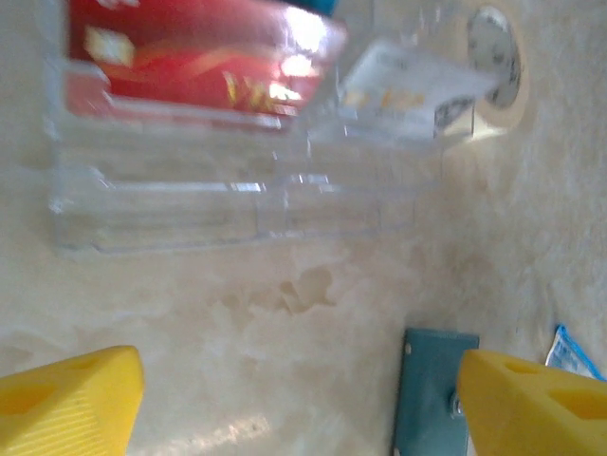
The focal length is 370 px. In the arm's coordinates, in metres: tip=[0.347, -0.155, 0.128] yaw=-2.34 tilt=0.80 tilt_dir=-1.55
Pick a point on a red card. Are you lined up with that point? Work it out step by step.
Red card: pixel (180, 66)
Going straight down, the gripper lands at: (166, 314)
Gap right in the picture ≈ -0.020 m, after correcting for the viewing angle (in raw pixels, the point is right of the landing spot)
Gap up in the picture ≈ 0.090 m
Picture right, in the arm's axes = (cos(yaw), sin(yaw)) = (cos(-2.34), sin(-2.34)) = (-0.696, -0.718)
Picture up, in the arm's axes = (-sin(yaw), cos(yaw)) = (0.718, -0.696)
Move = gap right * picture right + gap up * picture up = -0.020 * (-0.696, -0.718) + 0.090 * (0.718, -0.696) = (0.079, -0.048) m
Goal = tip + move = (0.347, -0.155) + (0.079, -0.048) = (0.426, -0.203) m
Distance to move = sqrt(0.079^2 + (-0.048)^2) = 0.092 m
Lined up (within 0.02 m)? 0.092 >= 0.02, so no
